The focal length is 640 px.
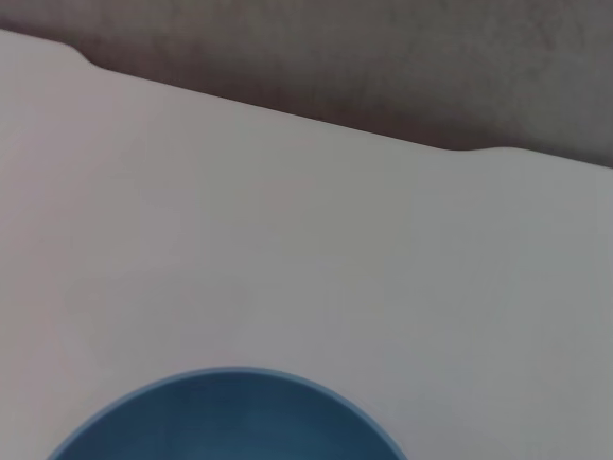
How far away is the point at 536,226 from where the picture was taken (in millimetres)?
443

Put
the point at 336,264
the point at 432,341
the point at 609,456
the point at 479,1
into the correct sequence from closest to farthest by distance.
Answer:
the point at 609,456, the point at 432,341, the point at 336,264, the point at 479,1

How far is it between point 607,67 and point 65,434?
0.420 metres

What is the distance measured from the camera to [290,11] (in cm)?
51.2

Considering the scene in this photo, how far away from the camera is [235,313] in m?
0.372

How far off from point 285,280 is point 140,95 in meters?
0.239

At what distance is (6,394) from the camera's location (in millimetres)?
327

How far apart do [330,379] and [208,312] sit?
3.25 inches

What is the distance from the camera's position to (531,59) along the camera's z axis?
1.553 ft

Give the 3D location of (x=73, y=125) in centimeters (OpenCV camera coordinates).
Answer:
(-17.9, -8.0, 50.4)

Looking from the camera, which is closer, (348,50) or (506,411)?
(506,411)

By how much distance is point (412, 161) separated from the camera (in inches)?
19.36

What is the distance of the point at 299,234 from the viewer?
42.5 centimetres

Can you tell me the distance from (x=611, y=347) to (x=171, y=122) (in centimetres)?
35.3

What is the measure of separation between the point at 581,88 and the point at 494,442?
285 millimetres

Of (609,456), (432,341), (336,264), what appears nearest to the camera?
(609,456)

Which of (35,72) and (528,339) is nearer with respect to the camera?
(528,339)

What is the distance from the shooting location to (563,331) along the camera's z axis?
14.74 inches

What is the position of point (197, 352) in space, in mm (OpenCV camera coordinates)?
(-59, 67, 351)

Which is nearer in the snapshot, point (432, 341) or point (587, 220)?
point (432, 341)

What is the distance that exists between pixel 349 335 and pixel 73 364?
14.9 centimetres

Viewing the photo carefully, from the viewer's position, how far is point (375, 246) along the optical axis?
0.420 m

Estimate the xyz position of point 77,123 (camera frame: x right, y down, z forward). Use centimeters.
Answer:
(-17.7, -8.2, 50.7)
